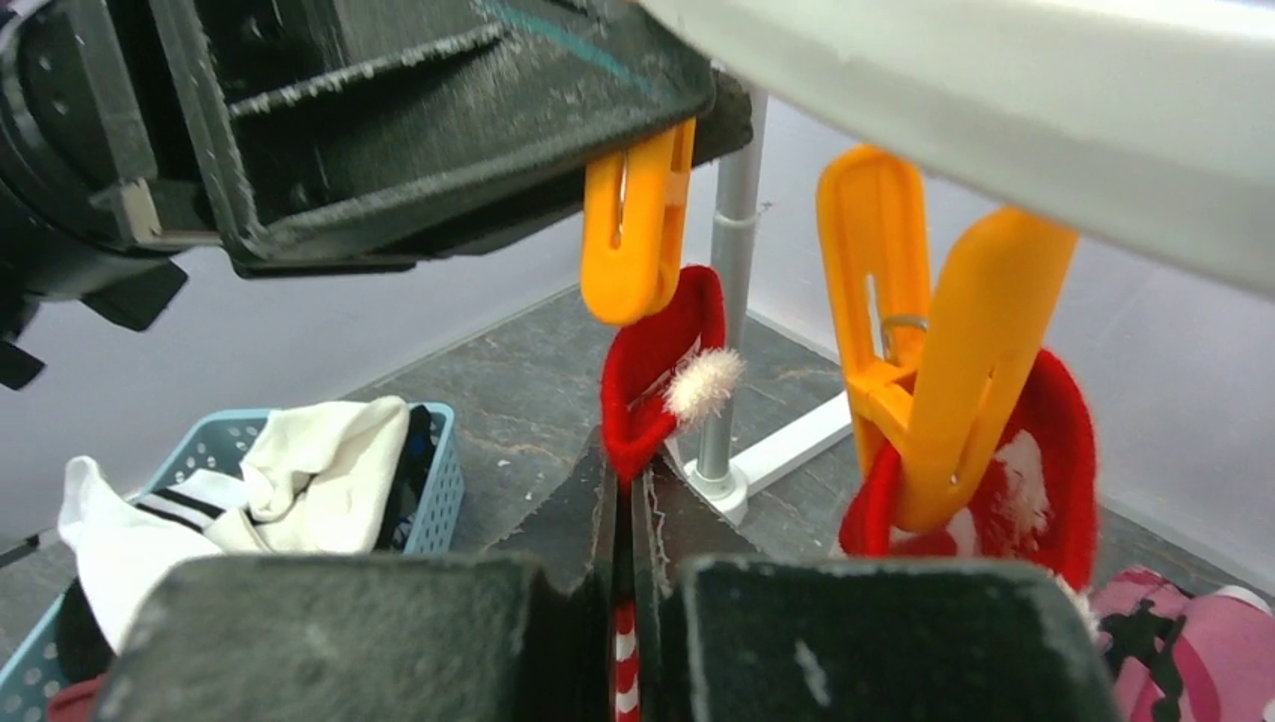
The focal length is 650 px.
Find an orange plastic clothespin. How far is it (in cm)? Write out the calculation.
Pixel: (639, 179)
Edges: (585, 214), (682, 224)
Apparent span = sqrt((682 - 585)^2 + (224 - 214)^2) = 98 px
Physical span: about 1.8 cm
Depth = focal length * physical span / apparent span = 650 * 1.8 / 98 = 11.9 cm
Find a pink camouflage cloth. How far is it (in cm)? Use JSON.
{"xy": [1188, 646], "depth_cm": 35.6}
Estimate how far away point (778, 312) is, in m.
0.714
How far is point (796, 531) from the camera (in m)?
0.499
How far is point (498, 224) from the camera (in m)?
0.135
